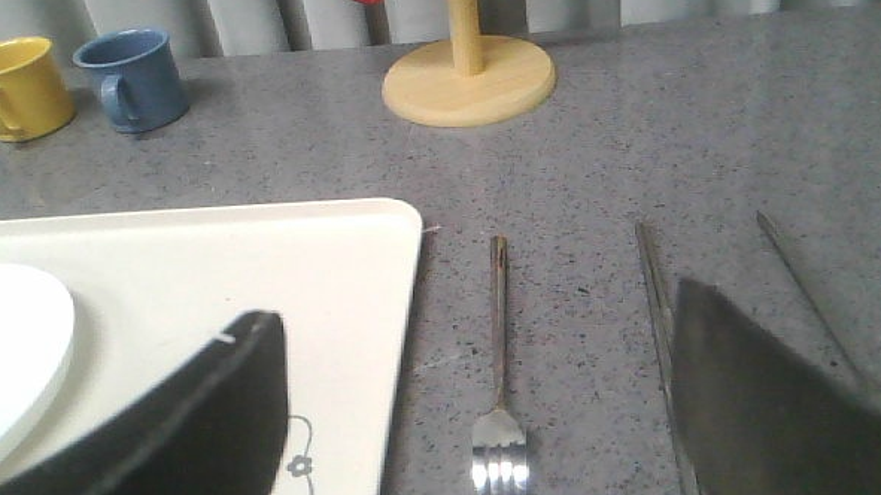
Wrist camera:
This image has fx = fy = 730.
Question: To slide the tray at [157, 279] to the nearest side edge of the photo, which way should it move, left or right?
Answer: Left

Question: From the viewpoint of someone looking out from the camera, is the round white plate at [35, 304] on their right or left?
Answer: Left

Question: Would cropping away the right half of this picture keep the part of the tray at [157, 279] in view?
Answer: Yes

